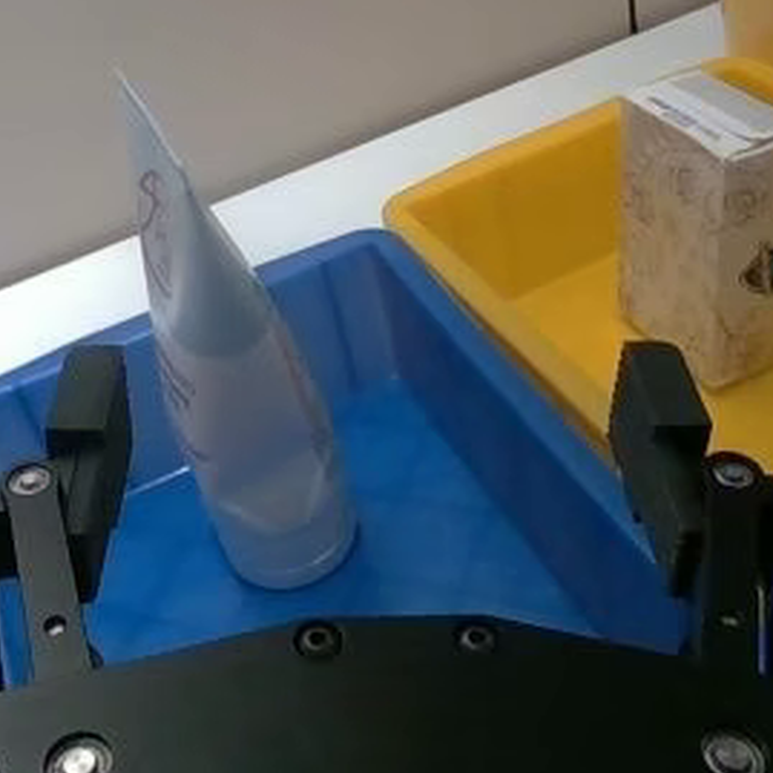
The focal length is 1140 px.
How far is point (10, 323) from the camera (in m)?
0.538
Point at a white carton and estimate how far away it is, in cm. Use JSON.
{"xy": [714, 162], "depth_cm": 36.6}
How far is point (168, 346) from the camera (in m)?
0.327
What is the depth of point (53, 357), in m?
0.414
